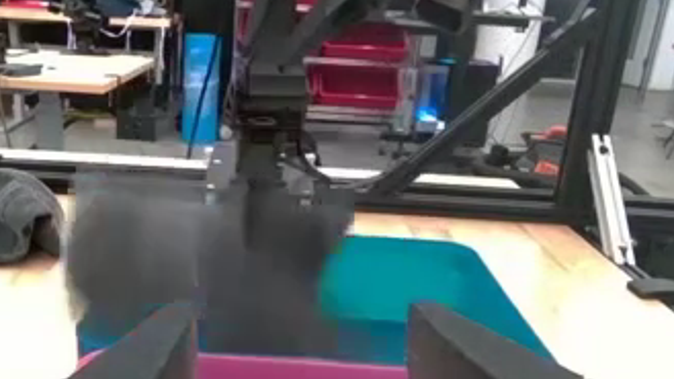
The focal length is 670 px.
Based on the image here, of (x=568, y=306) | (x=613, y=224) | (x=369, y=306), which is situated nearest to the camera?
(x=369, y=306)

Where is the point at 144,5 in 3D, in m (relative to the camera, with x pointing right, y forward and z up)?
(-1.065, 3.583, 1.015)

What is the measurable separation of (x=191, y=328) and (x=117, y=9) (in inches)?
143.39

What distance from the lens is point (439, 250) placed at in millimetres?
501

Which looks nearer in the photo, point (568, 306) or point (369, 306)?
point (369, 306)

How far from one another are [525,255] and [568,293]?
0.319 feet

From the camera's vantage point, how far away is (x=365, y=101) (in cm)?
377.0

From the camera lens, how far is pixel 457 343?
8.9cm

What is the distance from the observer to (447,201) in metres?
0.843

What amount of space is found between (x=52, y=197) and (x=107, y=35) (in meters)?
2.937

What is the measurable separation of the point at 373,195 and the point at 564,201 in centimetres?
23.1

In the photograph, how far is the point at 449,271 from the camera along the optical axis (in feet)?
1.646

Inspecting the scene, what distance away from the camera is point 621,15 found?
0.788 metres

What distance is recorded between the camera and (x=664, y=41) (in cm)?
430.8

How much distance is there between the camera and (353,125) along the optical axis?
3.794 meters

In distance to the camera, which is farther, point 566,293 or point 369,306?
point 566,293

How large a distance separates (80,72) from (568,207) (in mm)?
1717

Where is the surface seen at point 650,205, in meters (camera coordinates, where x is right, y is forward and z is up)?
(0.374, 0.859, -0.021)

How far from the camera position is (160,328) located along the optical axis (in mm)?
90

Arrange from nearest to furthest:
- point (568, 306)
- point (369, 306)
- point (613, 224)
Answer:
point (369, 306) < point (568, 306) < point (613, 224)

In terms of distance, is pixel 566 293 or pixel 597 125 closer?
pixel 566 293

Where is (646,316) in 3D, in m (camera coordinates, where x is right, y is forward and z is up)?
(0.269, 0.620, -0.113)
